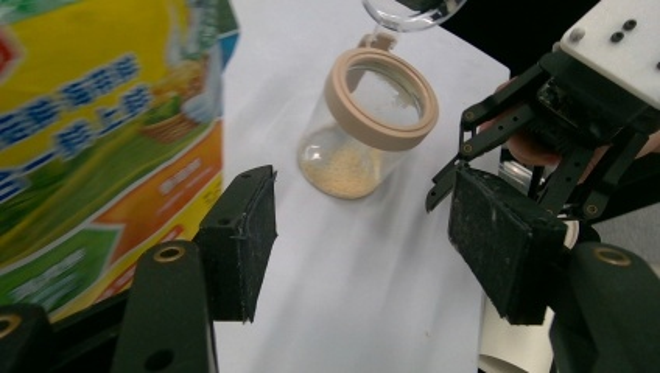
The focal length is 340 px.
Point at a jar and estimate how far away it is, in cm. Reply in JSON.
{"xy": [343, 156], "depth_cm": 24.6}
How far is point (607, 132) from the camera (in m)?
0.181
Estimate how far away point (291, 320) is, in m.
0.225
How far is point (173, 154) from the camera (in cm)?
11.9
